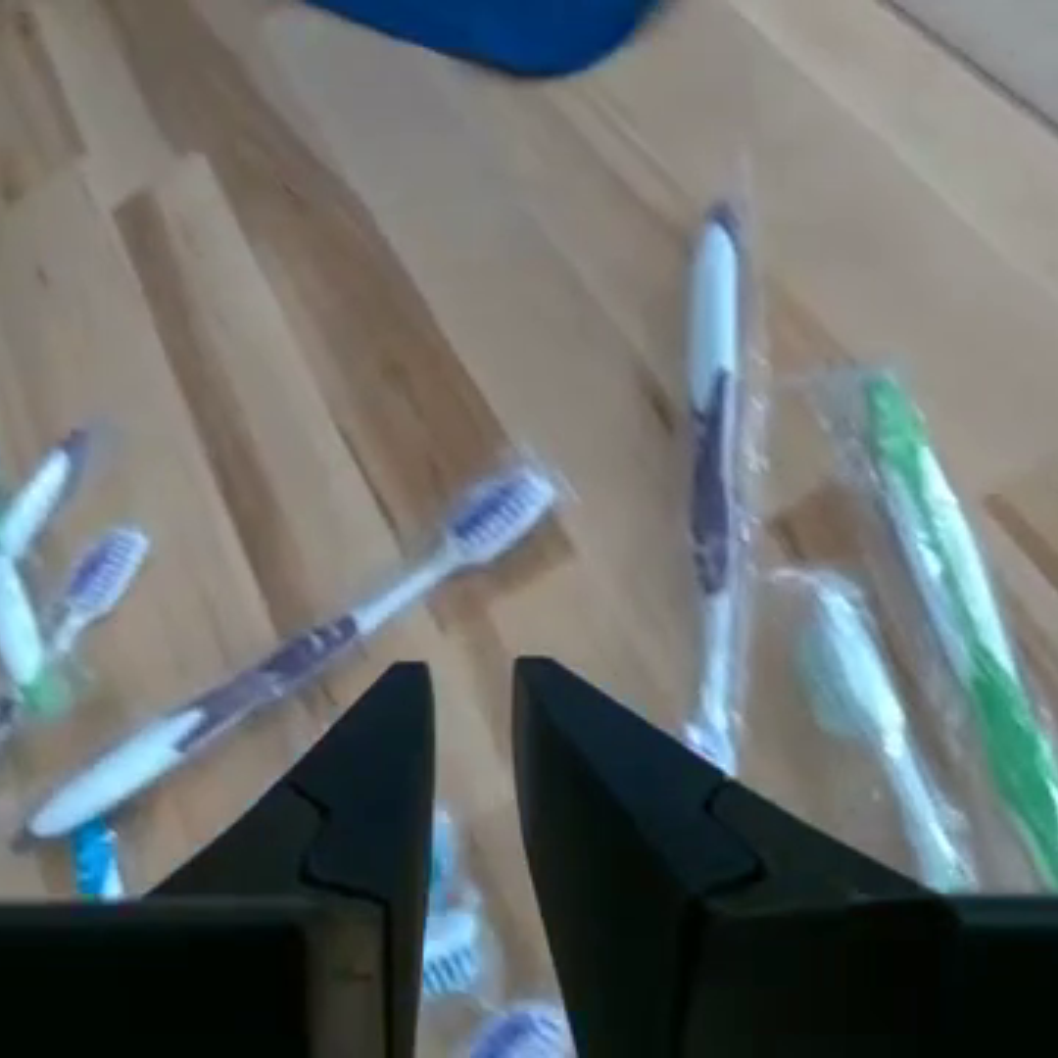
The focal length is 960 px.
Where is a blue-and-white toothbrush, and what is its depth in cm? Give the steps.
Pixel: (509, 501)
Endpoints: (45, 836), (547, 477)
Span in the image = √((547 - 45)² + (836 - 477)²) = 617 px
True span ≈ 17.4 cm
Distance = focal length × true span / span in the image = 960 × 17.4 / 617 = 27.1 cm
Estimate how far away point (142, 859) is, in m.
0.27
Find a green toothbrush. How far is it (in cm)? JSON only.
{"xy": [915, 489], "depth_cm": 22.6}
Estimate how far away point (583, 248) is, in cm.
29.3
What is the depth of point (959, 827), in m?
0.20
